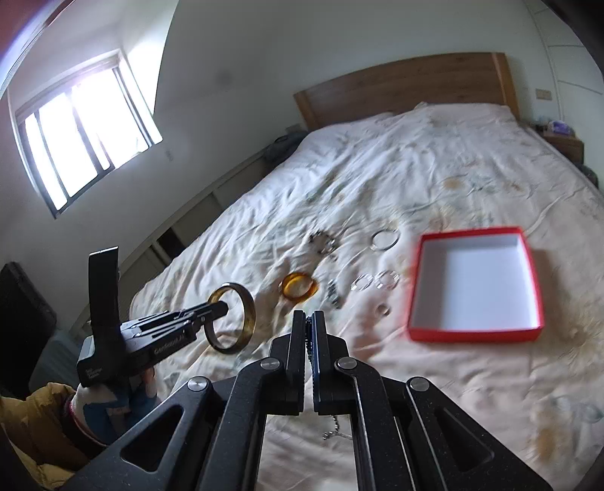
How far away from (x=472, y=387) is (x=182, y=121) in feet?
6.67

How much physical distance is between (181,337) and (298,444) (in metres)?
0.21

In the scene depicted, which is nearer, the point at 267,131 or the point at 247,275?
the point at 247,275

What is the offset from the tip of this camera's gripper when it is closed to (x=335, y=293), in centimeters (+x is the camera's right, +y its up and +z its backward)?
(5.2, -3.3, -31.4)

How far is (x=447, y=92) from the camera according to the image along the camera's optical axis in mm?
1175

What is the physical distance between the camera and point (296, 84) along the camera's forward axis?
1.69 metres

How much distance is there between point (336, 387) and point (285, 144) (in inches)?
85.36

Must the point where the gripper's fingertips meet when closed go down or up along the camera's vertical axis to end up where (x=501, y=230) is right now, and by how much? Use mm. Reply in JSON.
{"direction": "up", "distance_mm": 85}

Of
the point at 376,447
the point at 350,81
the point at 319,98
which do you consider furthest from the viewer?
the point at 319,98

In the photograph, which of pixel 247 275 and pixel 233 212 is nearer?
pixel 247 275

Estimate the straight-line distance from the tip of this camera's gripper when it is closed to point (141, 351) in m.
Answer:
0.13

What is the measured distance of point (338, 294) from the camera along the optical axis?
0.44m

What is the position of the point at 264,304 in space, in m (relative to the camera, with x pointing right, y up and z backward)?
(-0.092, -0.098, -0.476)

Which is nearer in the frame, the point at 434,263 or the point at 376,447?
the point at 376,447

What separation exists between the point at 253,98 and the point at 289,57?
0.56 m

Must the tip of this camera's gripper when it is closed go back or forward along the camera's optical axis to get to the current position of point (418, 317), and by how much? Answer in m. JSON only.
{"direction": "forward", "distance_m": 0.199}

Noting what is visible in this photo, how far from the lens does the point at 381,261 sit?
457mm

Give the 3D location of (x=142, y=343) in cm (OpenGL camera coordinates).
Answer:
(-13.1, -6.8, -14.1)

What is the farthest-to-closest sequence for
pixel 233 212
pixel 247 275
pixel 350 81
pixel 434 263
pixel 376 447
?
pixel 350 81 > pixel 233 212 > pixel 247 275 > pixel 434 263 > pixel 376 447

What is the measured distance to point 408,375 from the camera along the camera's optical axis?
0.27 metres

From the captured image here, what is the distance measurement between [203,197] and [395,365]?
1.76m

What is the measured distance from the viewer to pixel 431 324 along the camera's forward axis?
30.9cm

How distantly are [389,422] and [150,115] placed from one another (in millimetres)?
1905

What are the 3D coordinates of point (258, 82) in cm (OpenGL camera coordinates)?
(-49.0, 174.6, -179.9)

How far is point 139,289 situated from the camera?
1.26m

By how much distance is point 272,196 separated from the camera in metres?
1.02

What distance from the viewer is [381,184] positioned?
2.282 ft
